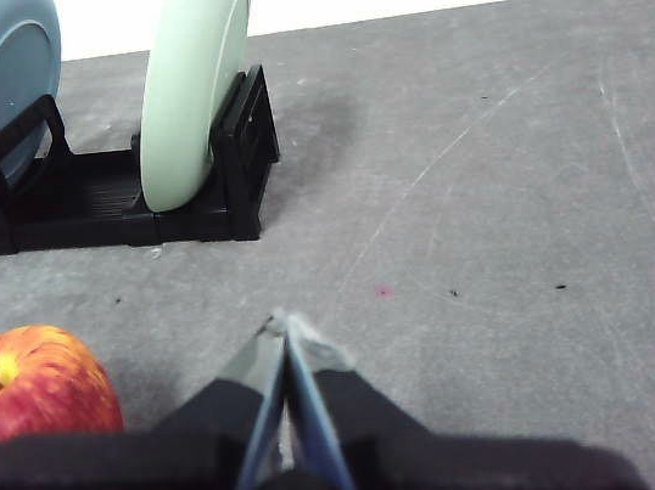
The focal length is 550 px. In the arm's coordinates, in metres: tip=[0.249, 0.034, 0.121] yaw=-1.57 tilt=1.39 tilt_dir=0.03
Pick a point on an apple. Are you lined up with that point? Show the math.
Apple: pixel (32, 381)
Going straight down, the gripper lands: below the image
Gap right in the image ≈ -0.100 m
Gap up in the image ≈ 0.039 m
Image right, in the arm's axes = (cos(yaw), sin(yaw)) = (cos(-1.57), sin(-1.57)) = (0.001, -1.000)
Image up, in the arm's axes = (-sin(yaw), cos(yaw)) = (1.000, 0.001)
Move = gap right × image right + gap up × image up = -0.100 × (0.001, -1.000) + 0.039 × (1.000, 0.001) = (0.039, 0.100) m
Target = tip + move = (0.249, 0.034) + (0.039, 0.100) = (0.288, 0.134) m
Distance to move = √(0.039² + 0.100²) = 0.107 m
Lined up (within 0.02 m)? 0.107 ≥ 0.02, so no
